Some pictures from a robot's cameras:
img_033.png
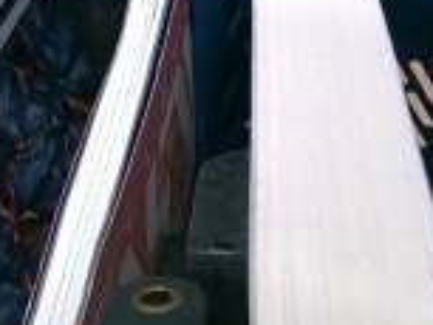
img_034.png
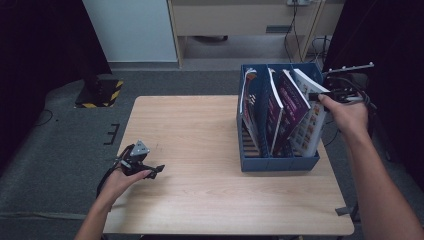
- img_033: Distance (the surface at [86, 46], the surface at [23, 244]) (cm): 7.7
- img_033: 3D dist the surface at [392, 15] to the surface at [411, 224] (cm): 18.6
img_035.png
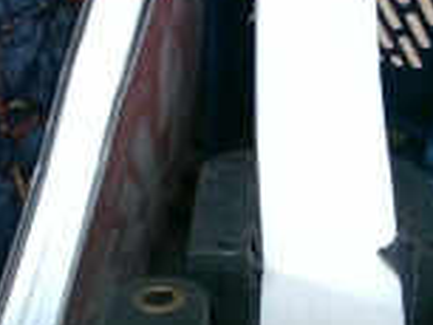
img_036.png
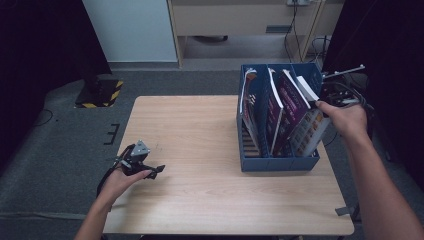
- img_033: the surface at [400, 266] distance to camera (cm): 7.1
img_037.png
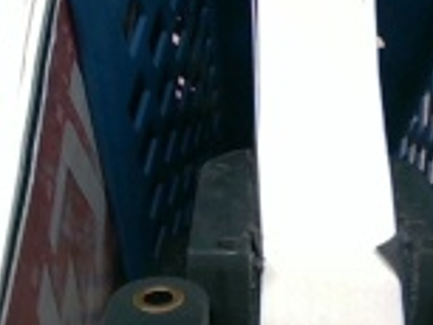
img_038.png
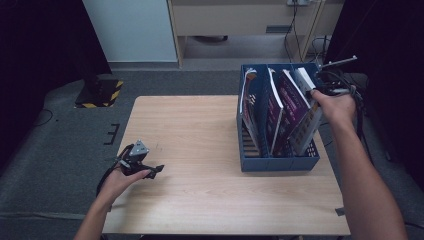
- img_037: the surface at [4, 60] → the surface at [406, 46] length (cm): 17.8
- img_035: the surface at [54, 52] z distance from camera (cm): 21.9
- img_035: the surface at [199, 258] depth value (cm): 8.0
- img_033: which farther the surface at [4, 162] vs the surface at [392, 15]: surface at [392, 15]
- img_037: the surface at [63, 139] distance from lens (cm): 10.4
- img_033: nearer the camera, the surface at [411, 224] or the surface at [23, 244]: surface at [411, 224]
